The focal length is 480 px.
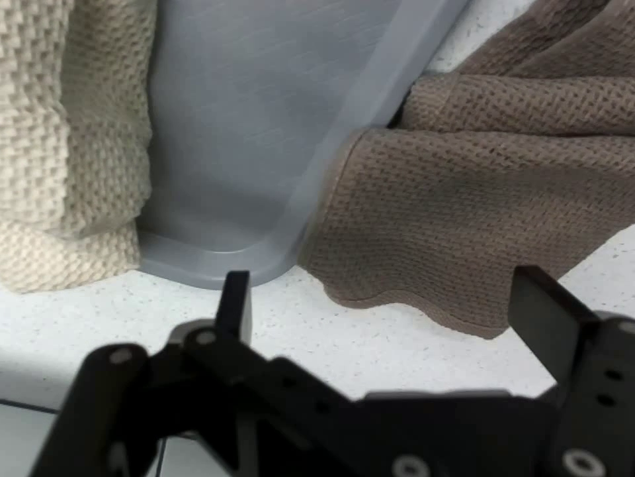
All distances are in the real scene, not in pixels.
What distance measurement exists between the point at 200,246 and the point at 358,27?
6.35 inches

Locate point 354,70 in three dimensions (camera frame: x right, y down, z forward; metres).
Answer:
(0.017, -0.081, 0.233)

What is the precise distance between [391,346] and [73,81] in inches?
11.45

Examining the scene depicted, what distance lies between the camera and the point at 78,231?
0.182 meters

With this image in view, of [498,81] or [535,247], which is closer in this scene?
[498,81]

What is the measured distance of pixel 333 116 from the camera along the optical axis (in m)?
0.248

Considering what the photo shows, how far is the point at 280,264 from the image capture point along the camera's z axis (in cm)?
29.7

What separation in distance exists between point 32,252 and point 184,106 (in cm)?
10.2

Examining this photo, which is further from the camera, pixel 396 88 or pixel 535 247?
pixel 535 247

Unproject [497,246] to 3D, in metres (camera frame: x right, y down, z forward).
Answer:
(0.099, 0.004, 0.274)

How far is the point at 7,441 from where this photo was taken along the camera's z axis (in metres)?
0.396

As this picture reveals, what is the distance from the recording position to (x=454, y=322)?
1.056 feet

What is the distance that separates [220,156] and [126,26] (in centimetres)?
8.4

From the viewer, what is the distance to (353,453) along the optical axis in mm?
73

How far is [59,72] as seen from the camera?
0.175 metres

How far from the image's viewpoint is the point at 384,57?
22.6cm

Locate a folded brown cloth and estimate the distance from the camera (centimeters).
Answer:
(490, 199), 25.1 centimeters

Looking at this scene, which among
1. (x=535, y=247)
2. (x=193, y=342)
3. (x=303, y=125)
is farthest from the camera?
(x=535, y=247)
